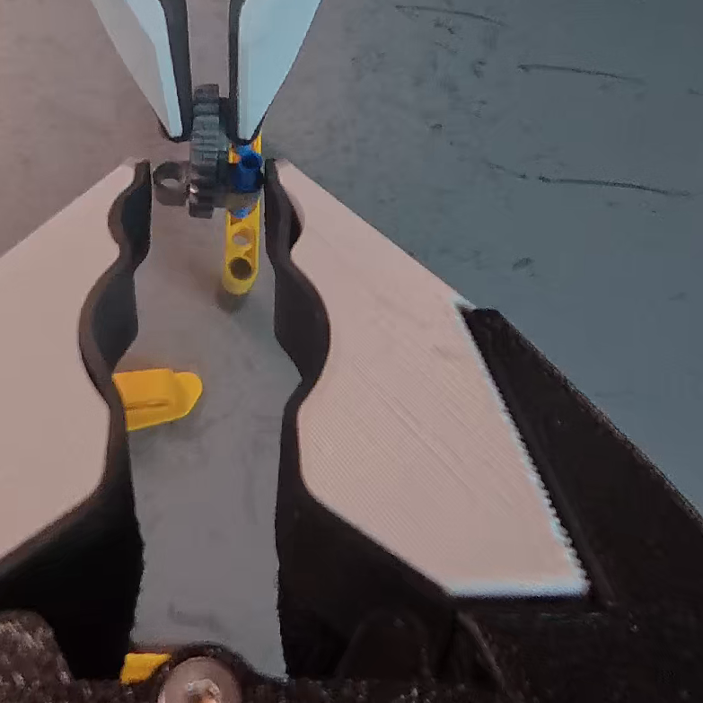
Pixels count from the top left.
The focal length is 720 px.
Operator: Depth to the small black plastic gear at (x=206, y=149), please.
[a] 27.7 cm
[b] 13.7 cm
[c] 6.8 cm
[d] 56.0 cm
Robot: b
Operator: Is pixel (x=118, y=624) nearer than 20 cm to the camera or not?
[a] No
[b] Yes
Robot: b
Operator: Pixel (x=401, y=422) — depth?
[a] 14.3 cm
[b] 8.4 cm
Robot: b
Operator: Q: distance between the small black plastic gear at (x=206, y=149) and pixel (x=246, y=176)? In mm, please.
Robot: 10 mm
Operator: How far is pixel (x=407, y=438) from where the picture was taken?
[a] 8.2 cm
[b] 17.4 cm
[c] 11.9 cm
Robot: a
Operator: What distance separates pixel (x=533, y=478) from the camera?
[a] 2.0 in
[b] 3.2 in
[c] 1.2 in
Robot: b
